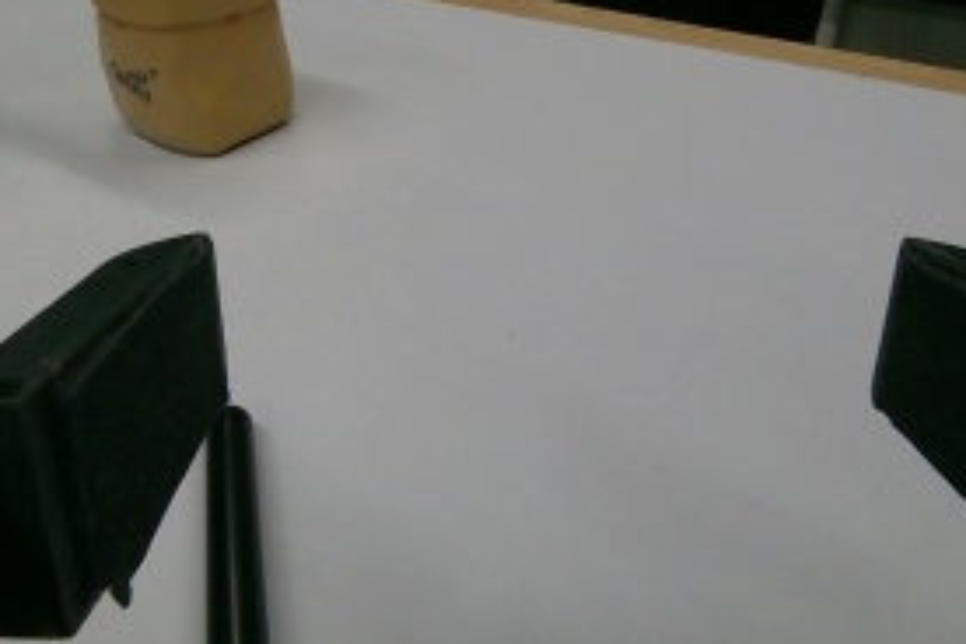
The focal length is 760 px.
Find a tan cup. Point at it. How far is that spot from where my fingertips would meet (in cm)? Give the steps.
Where the fingertips would meet: pixel (541, 285), depth ~ 11.2 cm
Tan cup: pixel (197, 64), depth ~ 30.5 cm
Forward = object depth - fingertip depth = 30.5 - 11.2 = 19.3 cm
Right of the fingertips ~ -12.3 cm
Down from the fingertips ~ -7.7 cm
Straight-line distance = sqrt(forward**2 + right**2 + down**2) = sqrt(19.3**2 + (-12.3)**2 + (-7.7)**2) = 24.1 cm
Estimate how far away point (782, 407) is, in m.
0.204
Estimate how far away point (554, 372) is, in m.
0.216
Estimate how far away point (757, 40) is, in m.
0.483
